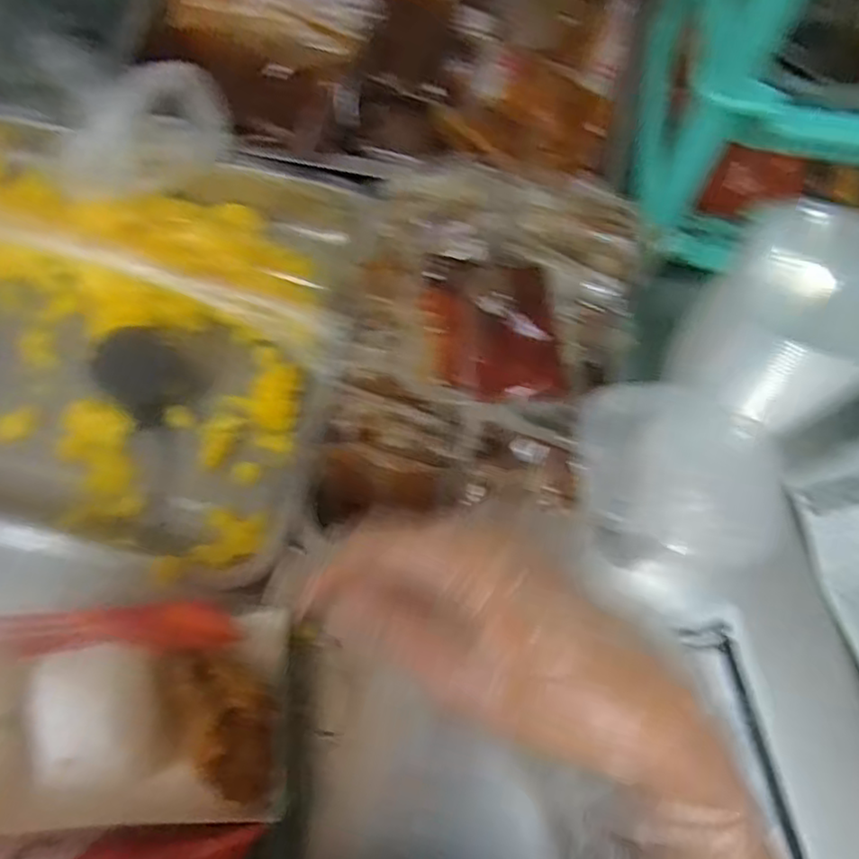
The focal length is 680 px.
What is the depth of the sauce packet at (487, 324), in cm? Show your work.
Opposite edges: (427, 279), (568, 393)
Actual size ≈ 11.2 cm
Size in the image = √((568 − 427)² + (393 − 279)²) = 181 px
Distance = focal length × actual size ÷ size in the image = 680 × 11.2 ÷ 181 = 42.1 cm
